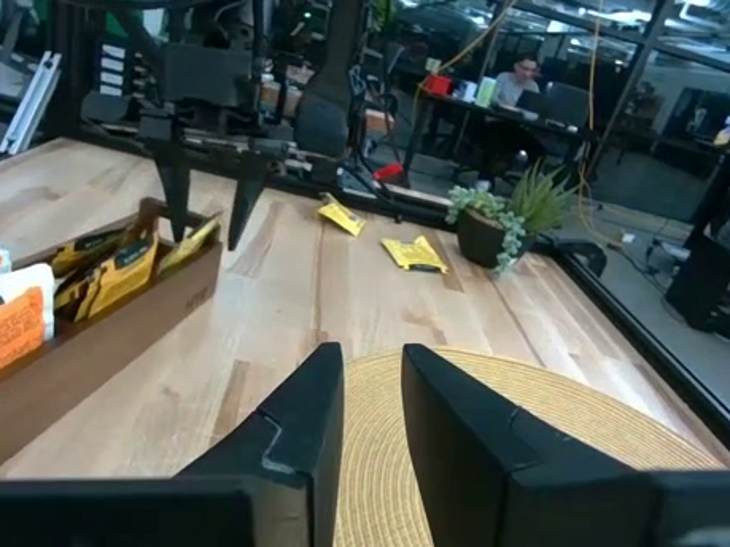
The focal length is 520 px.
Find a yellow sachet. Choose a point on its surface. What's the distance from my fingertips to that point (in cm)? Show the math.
Where the fingertips would meet: at (381, 372), depth ~ 10.9 cm
Yellow sachet: at (333, 212), depth ~ 66.5 cm
Ahead = object depth - fingertip depth = 66.5 - 10.9 = 55.6 cm
Right of the fingertips ~ -0.8 cm
Down from the fingertips ~ -11.1 cm
Straight-line distance = sqrt(ahead**2 + right**2 + down**2) = sqrt(55.6**2 + (-0.8)**2 + (-11.1)**2) = 56.7 cm
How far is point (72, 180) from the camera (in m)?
0.581
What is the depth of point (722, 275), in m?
2.977
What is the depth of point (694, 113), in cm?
378.3
